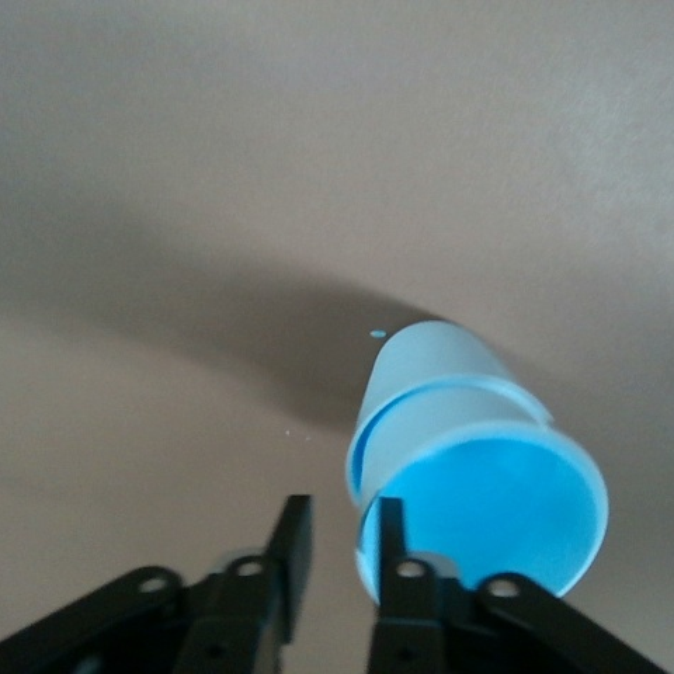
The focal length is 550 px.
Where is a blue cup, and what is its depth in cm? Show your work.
Position in the image: (503, 494)
Endpoints: (347, 461), (587, 456)
Size in pixels = sqrt((587 - 347)^2 + (461 - 456)^2) = 240 px
Actual size: about 8.0 cm
Distance = focal length * actual size / size in pixels = 550 * 8.0 / 240 = 18.3 cm
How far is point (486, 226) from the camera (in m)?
0.241
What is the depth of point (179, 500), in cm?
30.4
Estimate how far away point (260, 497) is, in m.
0.303
